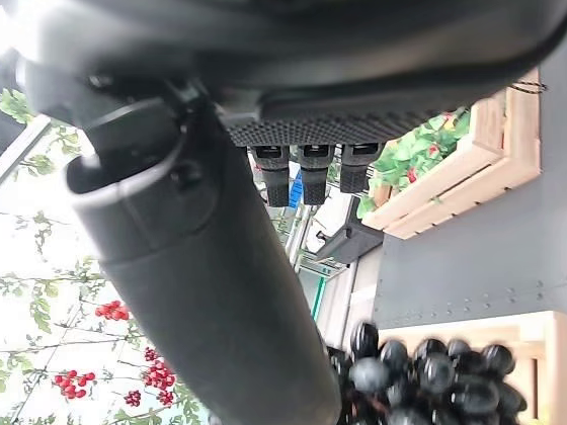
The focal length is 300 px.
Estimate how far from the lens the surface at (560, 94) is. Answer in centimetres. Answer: 55.1 cm
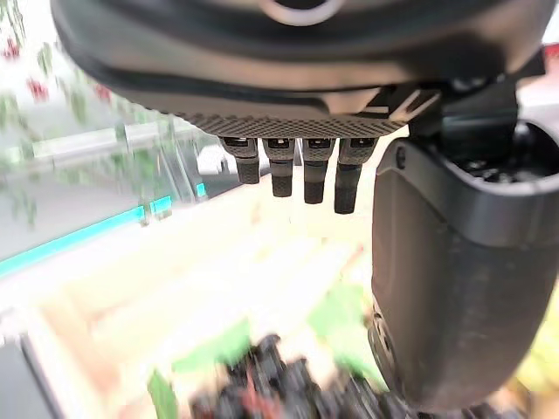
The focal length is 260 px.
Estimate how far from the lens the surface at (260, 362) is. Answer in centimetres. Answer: 21.2 cm
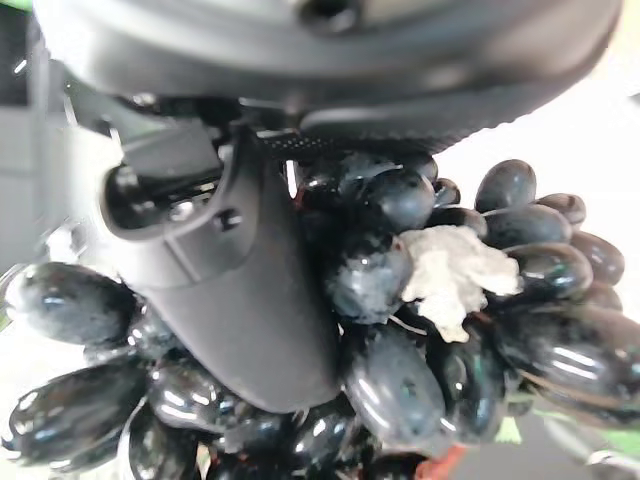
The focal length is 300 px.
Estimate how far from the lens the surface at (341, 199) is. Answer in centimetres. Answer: 8.1 cm
